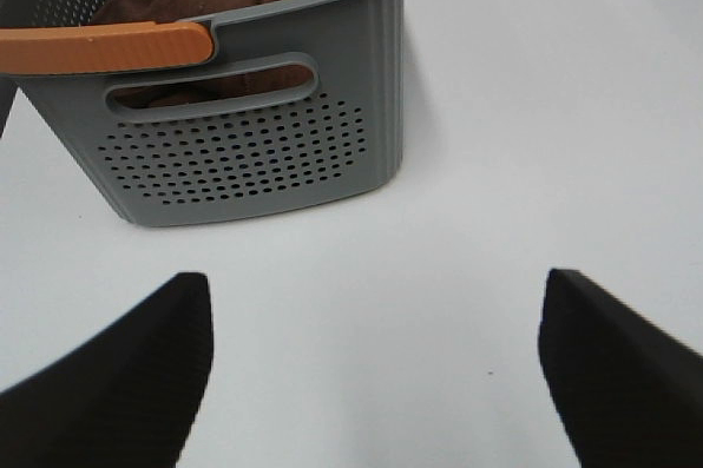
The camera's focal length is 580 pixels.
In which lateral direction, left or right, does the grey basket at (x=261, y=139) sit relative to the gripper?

left

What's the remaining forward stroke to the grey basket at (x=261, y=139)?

approx. 26.0 centimeters

